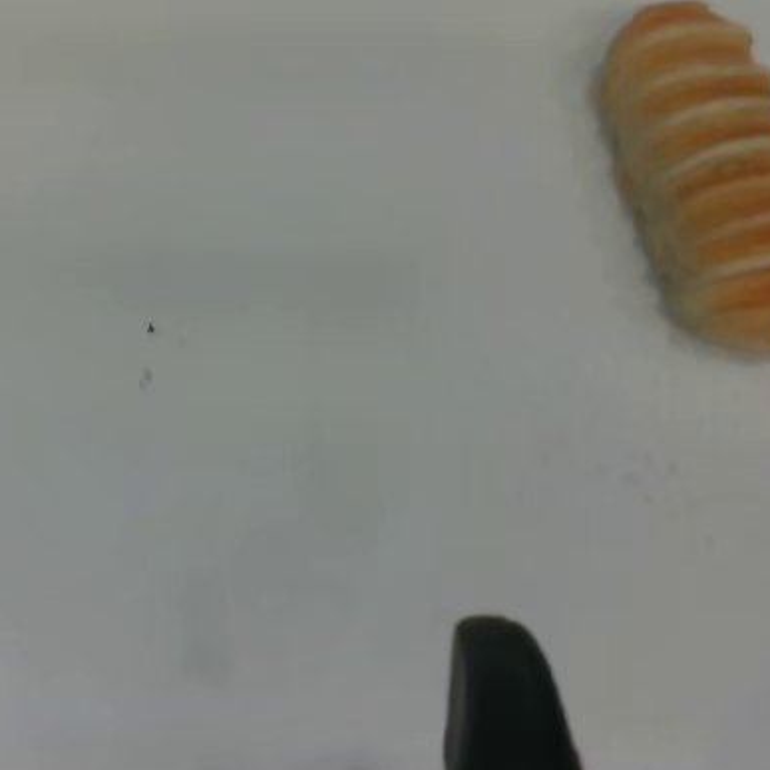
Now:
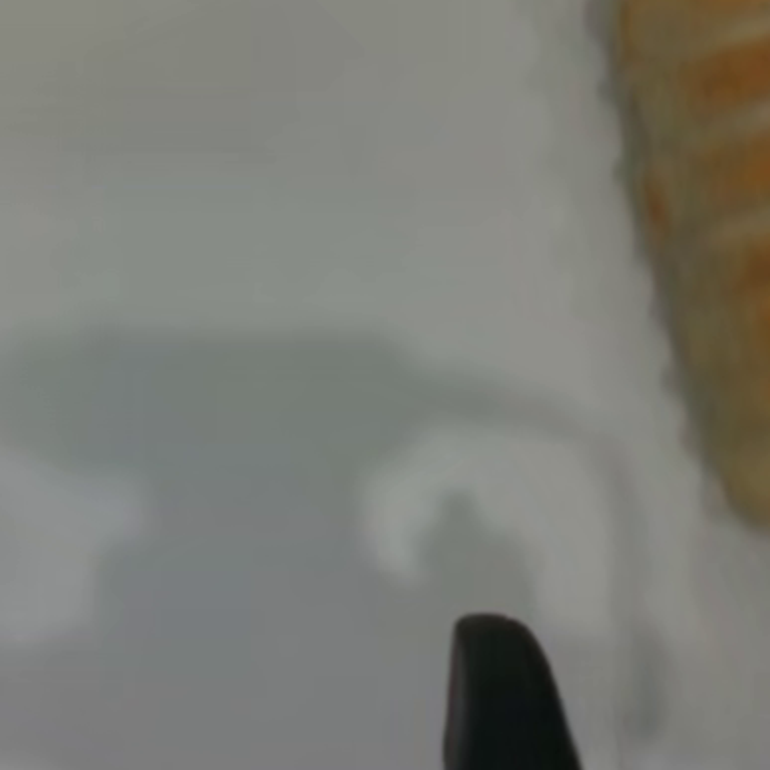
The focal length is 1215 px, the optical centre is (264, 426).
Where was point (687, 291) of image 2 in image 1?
[649, 221]
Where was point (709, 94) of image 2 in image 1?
[648, 114]
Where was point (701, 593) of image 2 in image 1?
[672, 387]
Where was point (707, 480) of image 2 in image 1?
[671, 327]
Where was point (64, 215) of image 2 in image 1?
[299, 199]
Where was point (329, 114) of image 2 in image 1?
[443, 147]
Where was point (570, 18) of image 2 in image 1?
[575, 98]
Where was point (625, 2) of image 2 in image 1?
[604, 85]
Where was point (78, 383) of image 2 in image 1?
[308, 282]
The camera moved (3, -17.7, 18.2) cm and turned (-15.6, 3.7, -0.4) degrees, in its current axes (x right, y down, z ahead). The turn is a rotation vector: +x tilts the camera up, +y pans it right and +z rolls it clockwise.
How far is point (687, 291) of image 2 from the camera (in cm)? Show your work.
Match in image 1: (649, 221)
Lens distortion: small
Without the rotation = (649, 221) rotated by (15.6, -3.7, 0.4) degrees = (596, -135)
Shift in y = -135 − 291 = -426 px
Pixels from centre = -135 − 426 = -561 px
Depth = (focal length × move down − pixels from centre × move ahead) / shift = (1215 × (-17.7) − (-561) × 18.2) / (-426) = (-21505.5 − (-10210.2)) / (-426) = -11295.3 / (-426) = 26.5 cm
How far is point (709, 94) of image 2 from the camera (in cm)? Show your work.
Match in image 1: (648, 114)
Lens distortion: small
Without the rotation = (648, 114) rotated by (15.6, -3.7, 0.4) degrees = (606, -262)
Shift in y = -262 − 94 = -356 px
Pixels from centre = -262 − 426 = -688 px
Depth = (focal length × move down − pixels from centre × move ahead) / shift = (1215 × (-17.7) − (-688) × 18.2) / (-356) = (-21505.5 − (-12521.6)) / (-356) = -8983.9 / (-356) = 25.2 cm
